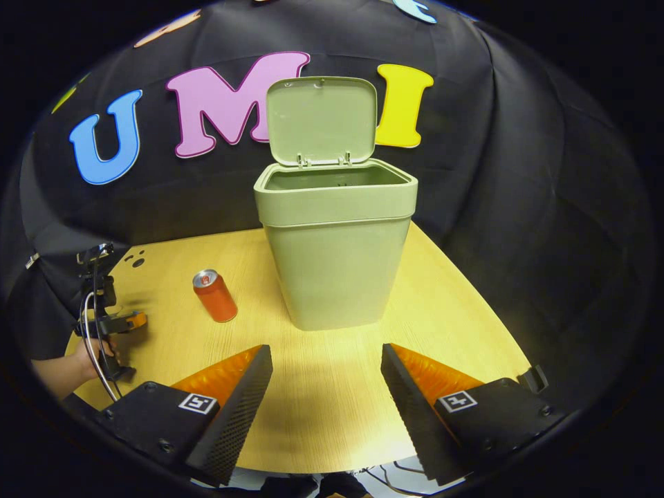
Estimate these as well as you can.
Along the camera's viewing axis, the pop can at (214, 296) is 35.3 centimeters out.
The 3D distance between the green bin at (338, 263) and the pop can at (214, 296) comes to 24.1 centimeters.
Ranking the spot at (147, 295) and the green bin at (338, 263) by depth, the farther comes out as the spot at (147, 295).
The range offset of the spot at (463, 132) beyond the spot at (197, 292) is 15.7 centimeters.
